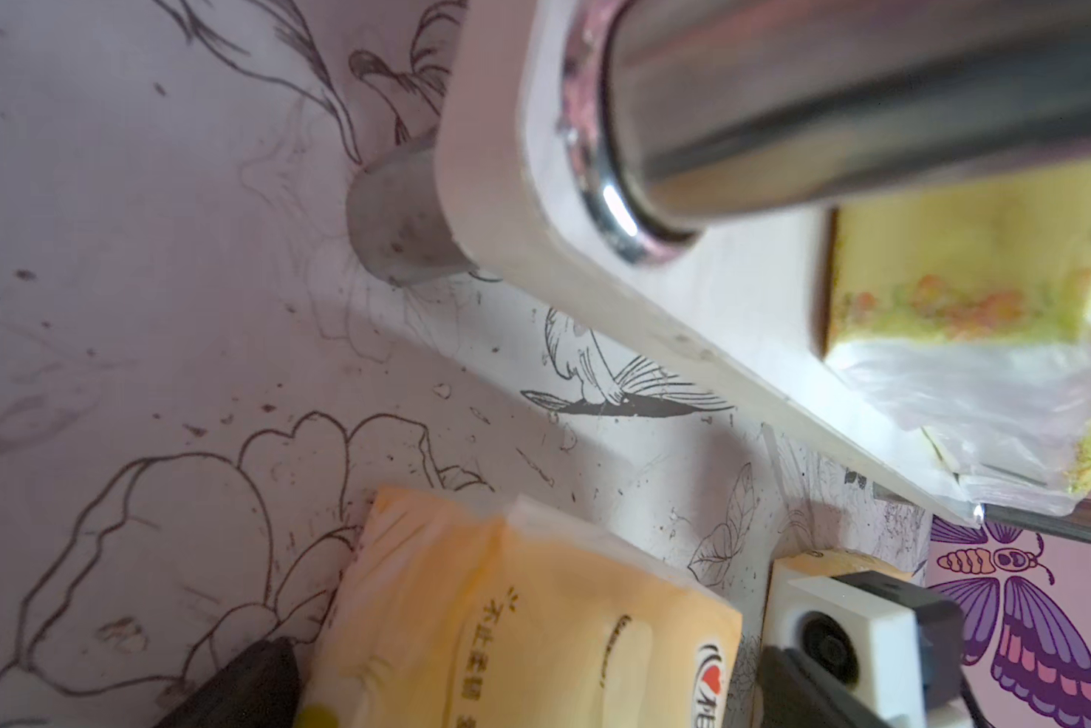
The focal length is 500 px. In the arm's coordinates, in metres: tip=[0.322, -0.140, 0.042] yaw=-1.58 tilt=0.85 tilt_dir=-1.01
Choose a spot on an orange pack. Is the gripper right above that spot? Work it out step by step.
Orange pack: pixel (516, 694)
Going straight down, the gripper lands at: (528, 673)
Gap right in the picture: about -0.017 m
Gap up in the picture: about 0.012 m (as if seen from straight overhead; perspective puts the point's pixel below the landing spot)
Picture right, in the arm's axes = (cos(yaw), sin(yaw)) = (cos(-1.58), sin(-1.58)) = (-0.009, -1.000)
Picture up, in the arm's axes = (-sin(yaw), cos(yaw)) = (1.000, -0.009)
Move = gap right * picture right + gap up * picture up = -0.017 * (-0.009, -1.000) + 0.012 * (1.000, -0.009) = (0.012, 0.017) m
Goal = tip + move = (0.322, -0.140) + (0.012, 0.017) = (0.334, -0.123) m
Length of the move = sqrt(0.012^2 + 0.017^2) = 0.021 m
Lined up (within 0.02 m)? 0.021 >= 0.02, so no
